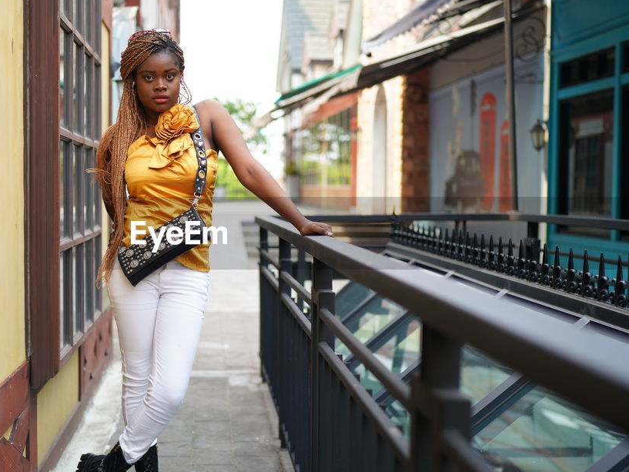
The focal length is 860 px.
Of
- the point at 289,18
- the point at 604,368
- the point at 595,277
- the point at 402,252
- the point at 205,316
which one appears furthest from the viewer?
the point at 289,18

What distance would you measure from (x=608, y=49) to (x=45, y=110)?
6.75 meters

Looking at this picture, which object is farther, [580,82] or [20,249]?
[580,82]

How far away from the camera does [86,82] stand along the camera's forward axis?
199 inches

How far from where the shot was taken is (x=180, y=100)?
10.5 ft

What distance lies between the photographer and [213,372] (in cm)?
645

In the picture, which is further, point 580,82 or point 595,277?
point 580,82

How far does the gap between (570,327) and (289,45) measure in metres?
42.4

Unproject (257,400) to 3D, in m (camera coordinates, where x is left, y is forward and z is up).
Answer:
(0.37, 5.60, -1.06)

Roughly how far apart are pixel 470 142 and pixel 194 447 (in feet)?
35.9

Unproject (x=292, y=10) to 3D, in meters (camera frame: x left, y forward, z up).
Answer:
(1.11, 42.70, 11.14)

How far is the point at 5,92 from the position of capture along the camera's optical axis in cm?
299

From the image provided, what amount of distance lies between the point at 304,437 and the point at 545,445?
976 millimetres

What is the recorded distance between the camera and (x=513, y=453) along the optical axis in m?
3.69

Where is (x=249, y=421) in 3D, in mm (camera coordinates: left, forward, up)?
(386, 5071, -1090)

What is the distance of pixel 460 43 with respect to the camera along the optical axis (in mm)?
12880

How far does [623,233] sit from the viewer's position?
8.52m

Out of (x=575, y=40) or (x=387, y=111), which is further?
(x=387, y=111)

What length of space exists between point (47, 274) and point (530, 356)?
9.27ft

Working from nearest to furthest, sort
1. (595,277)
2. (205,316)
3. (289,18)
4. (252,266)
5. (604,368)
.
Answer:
1. (604,368)
2. (595,277)
3. (205,316)
4. (252,266)
5. (289,18)

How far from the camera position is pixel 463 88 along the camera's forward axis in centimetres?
1482

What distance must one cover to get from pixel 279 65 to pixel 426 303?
1879 inches

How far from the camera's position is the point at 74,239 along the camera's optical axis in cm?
446
